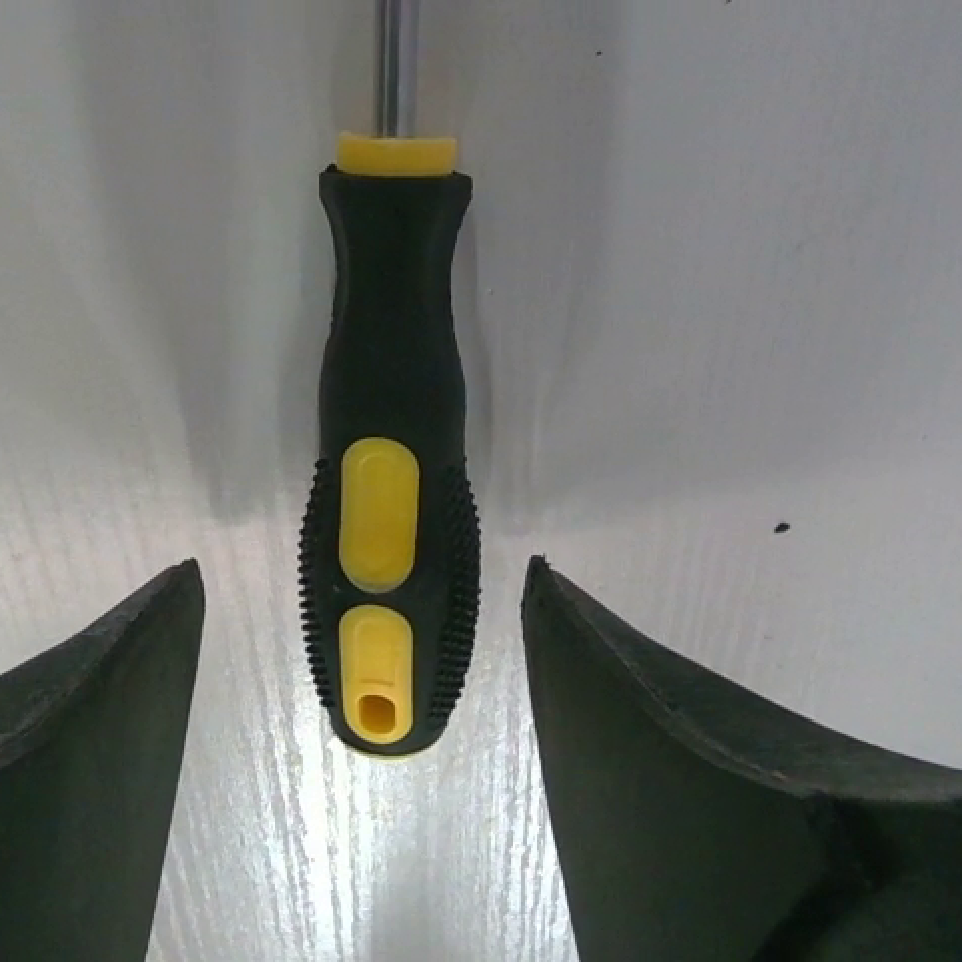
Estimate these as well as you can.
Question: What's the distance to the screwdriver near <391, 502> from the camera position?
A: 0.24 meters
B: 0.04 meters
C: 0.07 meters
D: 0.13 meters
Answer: D

